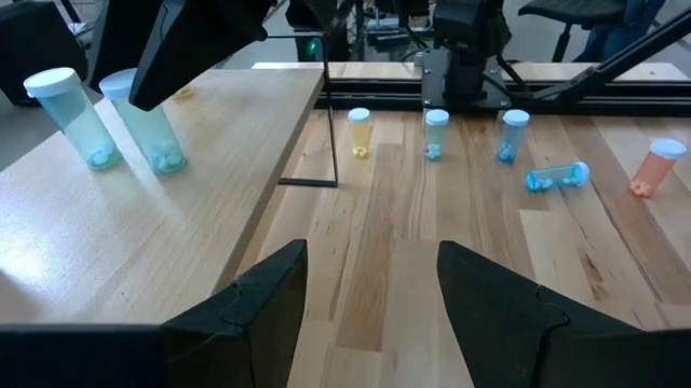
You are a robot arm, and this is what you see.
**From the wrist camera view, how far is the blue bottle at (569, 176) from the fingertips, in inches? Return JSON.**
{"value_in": 15}

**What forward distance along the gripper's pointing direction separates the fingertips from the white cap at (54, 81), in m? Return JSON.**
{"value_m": 0.11}

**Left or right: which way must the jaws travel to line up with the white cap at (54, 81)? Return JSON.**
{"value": "left"}

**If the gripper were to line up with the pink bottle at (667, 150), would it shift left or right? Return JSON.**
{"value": "right"}

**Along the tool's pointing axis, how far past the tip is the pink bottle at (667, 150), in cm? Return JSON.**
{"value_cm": 24}

